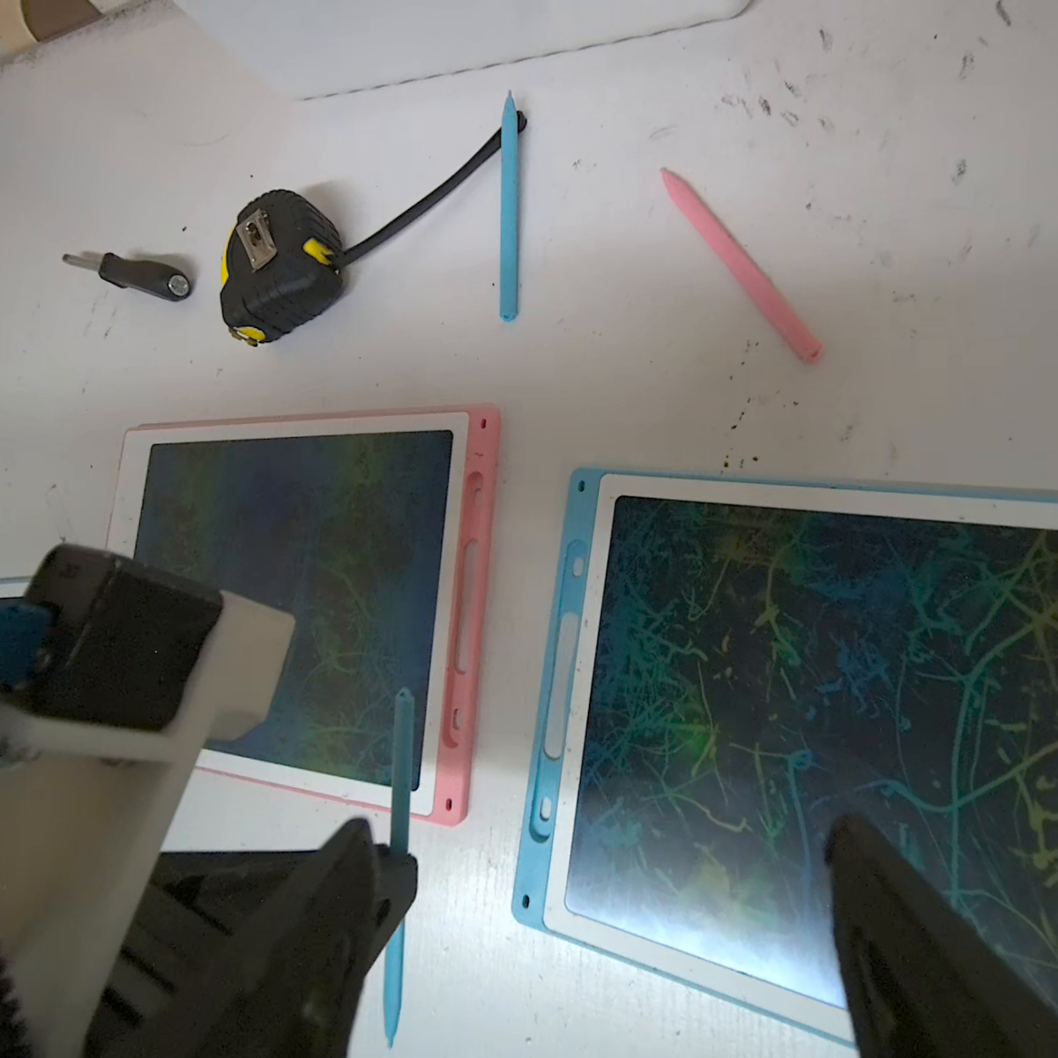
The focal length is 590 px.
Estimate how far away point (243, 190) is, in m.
0.396
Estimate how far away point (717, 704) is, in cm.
23.7
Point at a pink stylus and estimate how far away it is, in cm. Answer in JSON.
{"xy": [683, 196], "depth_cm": 28.2}
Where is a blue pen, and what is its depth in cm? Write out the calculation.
Location: (507, 134)
Endpoints: (508, 321), (511, 94)
Size in the image = sqrt((511 - 508)^2 + (321 - 94)^2) = 227 px
True size: about 11.8 cm
Distance = focal length * true size / size in the image = 590 * 11.8 / 227 = 30.7 cm
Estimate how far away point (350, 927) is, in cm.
9.1
